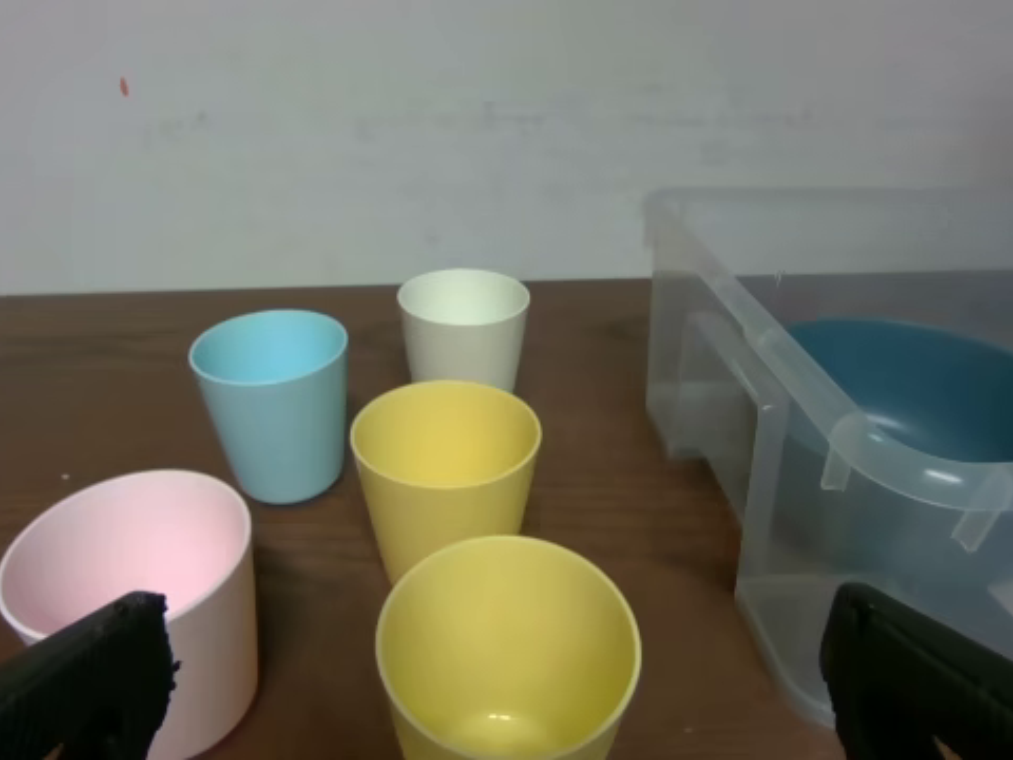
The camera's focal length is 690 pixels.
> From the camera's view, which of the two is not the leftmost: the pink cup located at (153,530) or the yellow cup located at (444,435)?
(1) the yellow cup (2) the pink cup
1
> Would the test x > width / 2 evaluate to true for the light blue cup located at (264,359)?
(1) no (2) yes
1
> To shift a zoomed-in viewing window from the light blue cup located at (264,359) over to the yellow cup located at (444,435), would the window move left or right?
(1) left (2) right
2
